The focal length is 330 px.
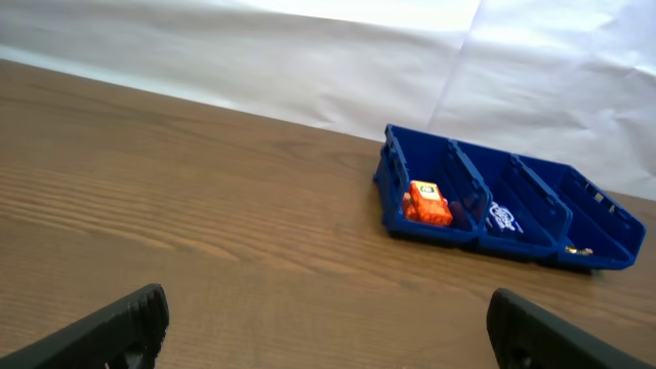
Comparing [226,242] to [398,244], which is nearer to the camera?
[226,242]

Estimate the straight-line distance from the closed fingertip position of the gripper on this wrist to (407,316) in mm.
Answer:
238

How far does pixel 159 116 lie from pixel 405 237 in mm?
419

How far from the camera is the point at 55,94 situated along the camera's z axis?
513 mm

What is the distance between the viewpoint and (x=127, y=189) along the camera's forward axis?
365 mm

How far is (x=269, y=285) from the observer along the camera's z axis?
298 millimetres

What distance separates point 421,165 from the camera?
511mm

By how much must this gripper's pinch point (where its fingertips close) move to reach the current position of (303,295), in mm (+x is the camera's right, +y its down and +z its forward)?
(-15, 63, 201)

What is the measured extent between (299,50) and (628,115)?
61.4 centimetres

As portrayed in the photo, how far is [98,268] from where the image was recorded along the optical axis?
0.274 metres

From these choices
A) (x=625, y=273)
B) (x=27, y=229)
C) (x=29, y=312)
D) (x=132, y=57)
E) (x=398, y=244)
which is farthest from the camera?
(x=132, y=57)

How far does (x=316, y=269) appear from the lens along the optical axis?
0.328 m

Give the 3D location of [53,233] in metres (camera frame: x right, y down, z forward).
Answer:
(-0.238, 0.043, 0.294)

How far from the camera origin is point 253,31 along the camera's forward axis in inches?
22.20

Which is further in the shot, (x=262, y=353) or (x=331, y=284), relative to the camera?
(x=331, y=284)

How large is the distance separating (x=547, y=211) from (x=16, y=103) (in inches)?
28.58

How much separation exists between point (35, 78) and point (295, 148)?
1.458 feet

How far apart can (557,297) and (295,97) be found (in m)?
0.490

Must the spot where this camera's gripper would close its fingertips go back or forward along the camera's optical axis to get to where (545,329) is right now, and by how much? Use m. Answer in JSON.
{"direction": "back", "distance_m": 0.026}

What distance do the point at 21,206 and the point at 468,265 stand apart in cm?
46.7

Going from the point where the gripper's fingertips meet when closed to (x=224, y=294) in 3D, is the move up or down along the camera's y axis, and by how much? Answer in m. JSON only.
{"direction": "down", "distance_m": 0.057}

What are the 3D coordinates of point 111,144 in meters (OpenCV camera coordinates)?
(-0.275, -0.054, 0.432)

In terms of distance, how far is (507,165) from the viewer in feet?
1.616

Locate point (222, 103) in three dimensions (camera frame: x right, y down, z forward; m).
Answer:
(-0.184, -0.156, 0.626)

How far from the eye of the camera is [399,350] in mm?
272

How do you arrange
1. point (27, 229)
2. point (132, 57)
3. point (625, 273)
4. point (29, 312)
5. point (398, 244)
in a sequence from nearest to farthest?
point (29, 312), point (27, 229), point (398, 244), point (625, 273), point (132, 57)

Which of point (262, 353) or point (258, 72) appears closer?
point (262, 353)
